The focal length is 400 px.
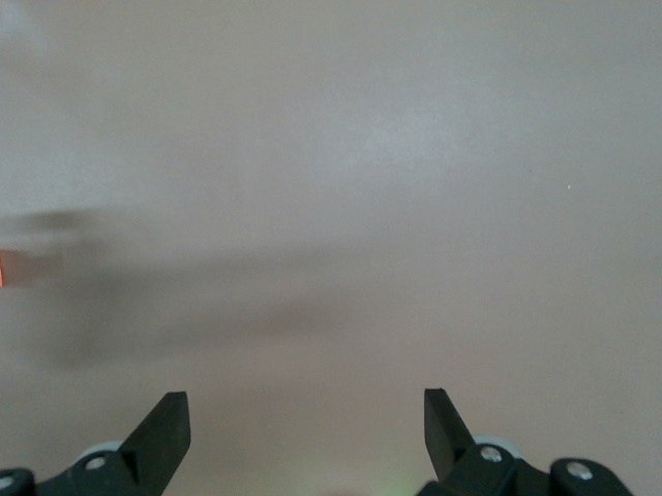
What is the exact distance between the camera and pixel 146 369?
678mm

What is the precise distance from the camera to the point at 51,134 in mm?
615

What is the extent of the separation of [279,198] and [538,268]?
42.3 cm

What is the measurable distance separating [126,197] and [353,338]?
42.7 cm

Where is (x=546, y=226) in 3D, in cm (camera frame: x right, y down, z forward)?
(33.2, -3.6, 62.1)

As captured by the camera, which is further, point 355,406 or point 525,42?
point 355,406

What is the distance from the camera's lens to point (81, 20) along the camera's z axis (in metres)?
0.585

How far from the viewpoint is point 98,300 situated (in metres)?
0.659

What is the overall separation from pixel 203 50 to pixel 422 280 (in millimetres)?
485

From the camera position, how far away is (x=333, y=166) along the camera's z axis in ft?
2.017

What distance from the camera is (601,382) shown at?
661mm

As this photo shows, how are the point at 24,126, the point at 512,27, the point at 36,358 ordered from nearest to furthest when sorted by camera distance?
the point at 512,27 → the point at 24,126 → the point at 36,358

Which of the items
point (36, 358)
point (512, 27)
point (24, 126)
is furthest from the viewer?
point (36, 358)

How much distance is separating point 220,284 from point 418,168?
363 millimetres

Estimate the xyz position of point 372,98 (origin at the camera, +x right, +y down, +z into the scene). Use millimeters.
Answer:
(59, -226, 597)

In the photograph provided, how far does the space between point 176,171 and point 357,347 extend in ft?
1.326

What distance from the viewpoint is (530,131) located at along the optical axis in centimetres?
59.8

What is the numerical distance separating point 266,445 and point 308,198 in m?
0.437

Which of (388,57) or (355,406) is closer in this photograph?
(388,57)

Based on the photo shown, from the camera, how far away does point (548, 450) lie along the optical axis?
26.92 inches

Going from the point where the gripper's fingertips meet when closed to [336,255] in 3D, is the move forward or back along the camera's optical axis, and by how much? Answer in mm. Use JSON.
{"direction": "forward", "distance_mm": 474}

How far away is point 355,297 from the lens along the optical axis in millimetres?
648

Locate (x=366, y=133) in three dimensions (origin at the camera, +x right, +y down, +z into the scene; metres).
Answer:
(0.050, -0.175, 0.605)

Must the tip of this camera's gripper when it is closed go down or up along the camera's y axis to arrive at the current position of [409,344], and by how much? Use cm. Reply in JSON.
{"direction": "down", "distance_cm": 9.7}

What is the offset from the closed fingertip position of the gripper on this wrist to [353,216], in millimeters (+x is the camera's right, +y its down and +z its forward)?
(41, -112, 463)

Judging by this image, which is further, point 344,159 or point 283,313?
point 283,313

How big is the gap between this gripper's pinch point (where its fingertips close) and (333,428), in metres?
0.580
